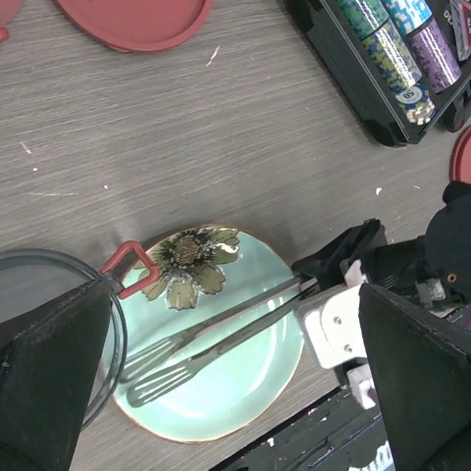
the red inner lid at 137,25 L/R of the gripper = Left.
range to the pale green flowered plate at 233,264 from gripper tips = 25.8 centimetres.
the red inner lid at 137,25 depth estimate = 36.1 centimetres.
